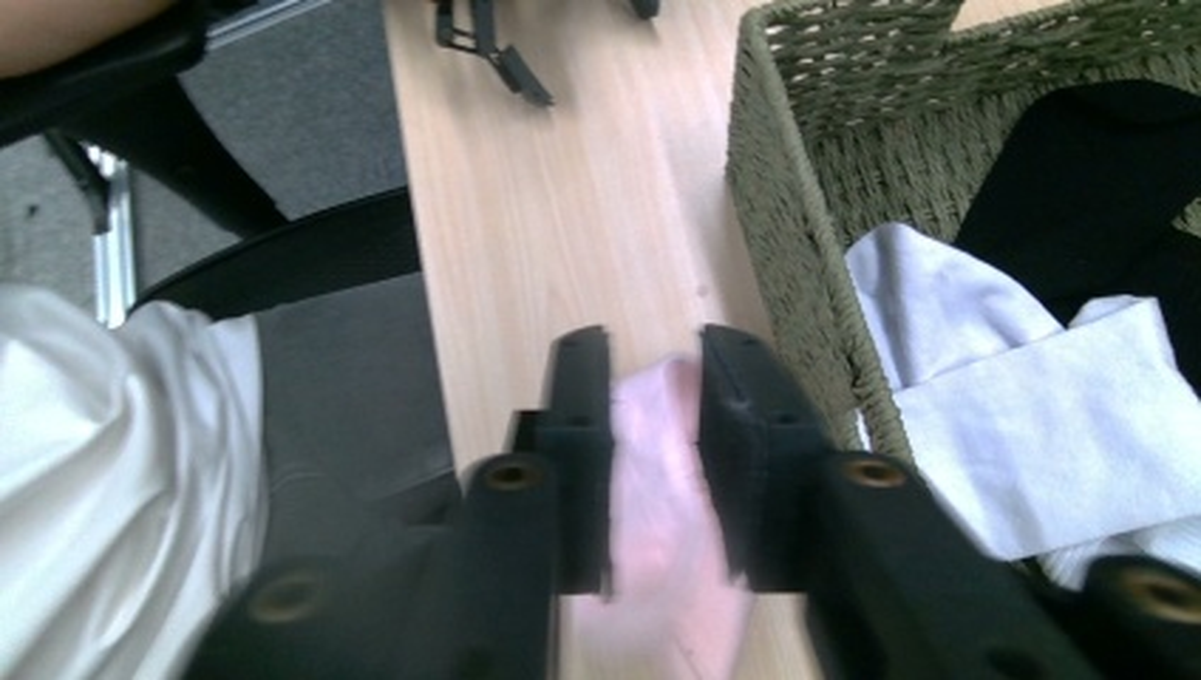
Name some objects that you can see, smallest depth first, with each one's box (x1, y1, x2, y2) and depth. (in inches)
1. white cloth: [847, 224, 1201, 584], 9.6 in
2. black cloth: [955, 79, 1201, 391], 11.1 in
3. green wicker basket: [728, 0, 1201, 459], 12.1 in
4. white cloth: [0, 286, 266, 680], 12.4 in
5. black office chair: [0, 0, 419, 317], 16.1 in
6. black cloth: [255, 275, 459, 567], 17.2 in

